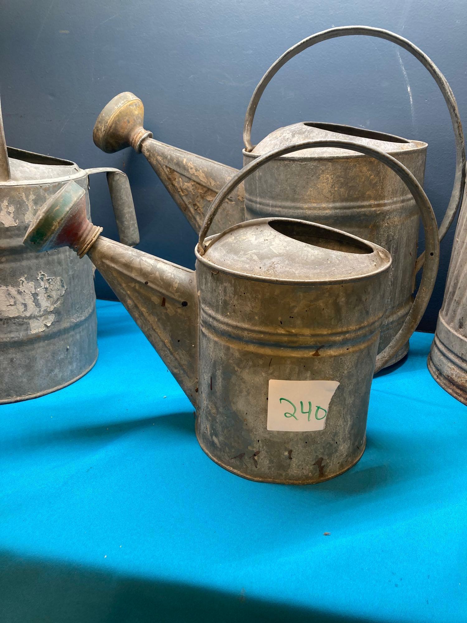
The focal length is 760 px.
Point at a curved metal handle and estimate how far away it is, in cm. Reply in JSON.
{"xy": [417, 198], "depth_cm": 84.8}
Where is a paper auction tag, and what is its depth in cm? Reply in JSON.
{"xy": [299, 404], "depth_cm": 83.7}
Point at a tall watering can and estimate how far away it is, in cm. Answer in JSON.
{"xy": [261, 324], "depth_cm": 81.4}
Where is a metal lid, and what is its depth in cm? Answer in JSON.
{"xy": [294, 251], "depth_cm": 82.4}
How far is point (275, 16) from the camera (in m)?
1.198
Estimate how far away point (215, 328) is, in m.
0.854
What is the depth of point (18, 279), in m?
1.008
